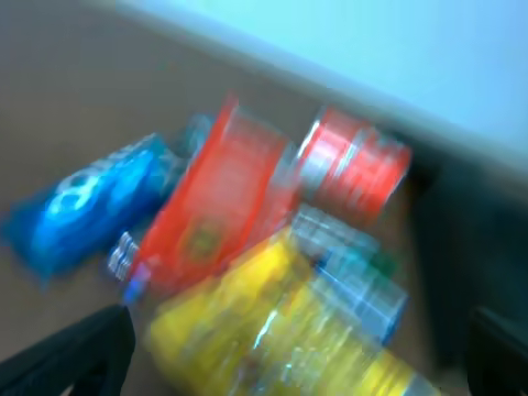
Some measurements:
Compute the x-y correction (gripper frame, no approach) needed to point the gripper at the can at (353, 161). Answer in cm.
The in-plane displacement from the gripper axis to the can at (353, 161) amounts to 5.8 cm right and 4.9 cm down.

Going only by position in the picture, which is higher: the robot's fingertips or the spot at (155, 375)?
The robot's fingertips are higher in the picture.

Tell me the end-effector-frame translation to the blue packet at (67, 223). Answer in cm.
Move 14.3 cm left, 4.1 cm down and 12.4 cm forward.

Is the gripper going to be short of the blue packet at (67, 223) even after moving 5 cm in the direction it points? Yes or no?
Yes

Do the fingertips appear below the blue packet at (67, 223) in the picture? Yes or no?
Yes.

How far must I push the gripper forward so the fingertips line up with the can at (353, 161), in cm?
About 26.1 cm along the axis.

